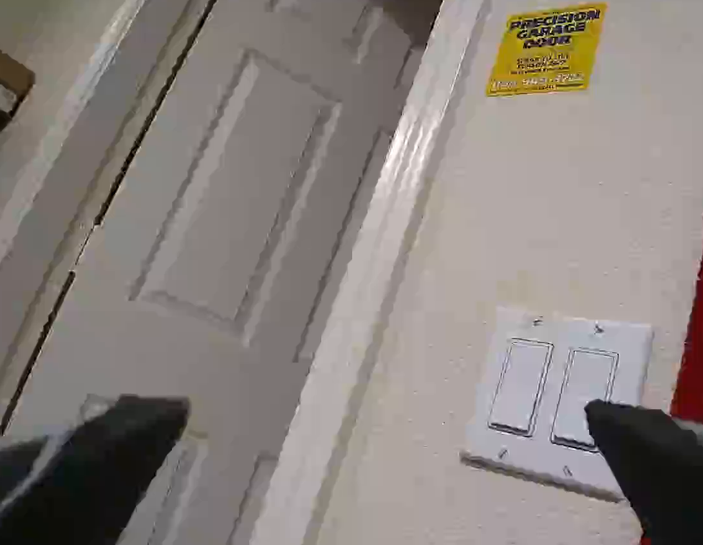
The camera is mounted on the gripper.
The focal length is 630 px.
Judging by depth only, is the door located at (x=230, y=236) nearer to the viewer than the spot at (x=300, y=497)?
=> No.
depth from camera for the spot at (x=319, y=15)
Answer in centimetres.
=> 142.8
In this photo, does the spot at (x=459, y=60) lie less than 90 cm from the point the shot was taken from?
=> Yes.
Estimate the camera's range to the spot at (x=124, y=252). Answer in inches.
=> 46.7
